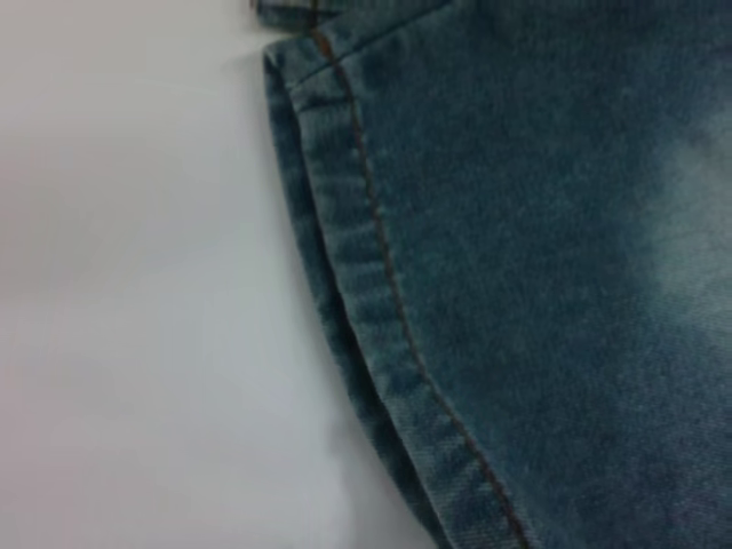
Is the hem at (378, 309) less than 9 cm from the camera?
No

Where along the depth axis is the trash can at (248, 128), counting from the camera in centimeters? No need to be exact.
Not visible

